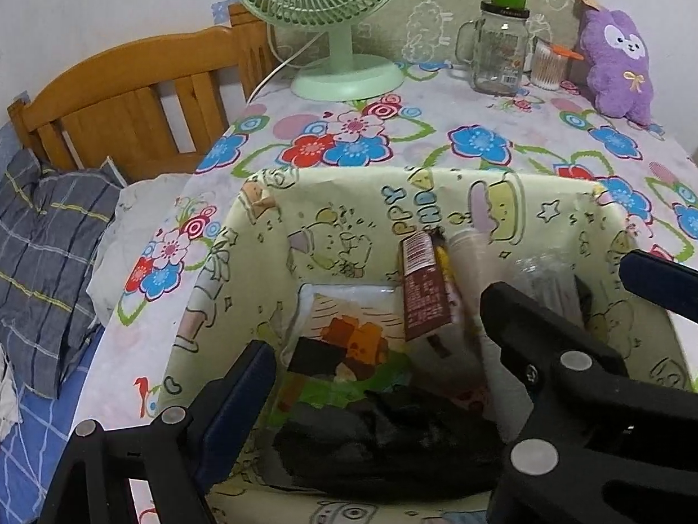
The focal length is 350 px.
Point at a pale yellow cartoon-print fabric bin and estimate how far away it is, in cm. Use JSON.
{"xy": [338, 216], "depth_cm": 18.2}
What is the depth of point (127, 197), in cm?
48.3
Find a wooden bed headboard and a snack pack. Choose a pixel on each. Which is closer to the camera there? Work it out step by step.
Wooden bed headboard: pixel (135, 104), depth ≈ 55.7 cm
Snack pack: pixel (423, 290), depth ≈ 14.6 cm
Compare the depths: 14.6 < 55.7
Closer: snack pack
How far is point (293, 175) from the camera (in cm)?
16.5
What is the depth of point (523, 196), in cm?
17.2
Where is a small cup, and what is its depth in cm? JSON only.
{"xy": [550, 64], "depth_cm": 47.5}
